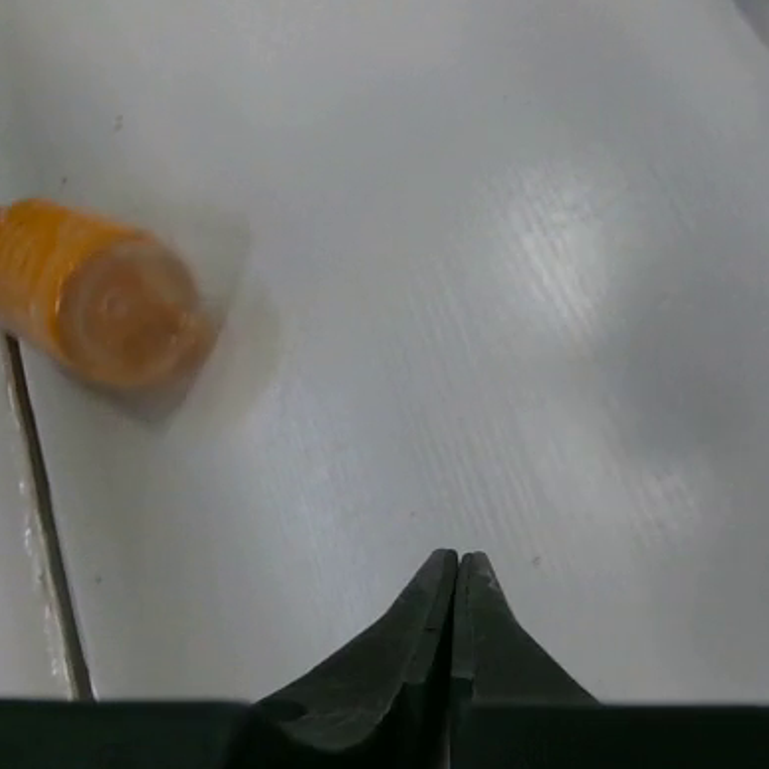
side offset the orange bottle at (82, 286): 15.0cm left
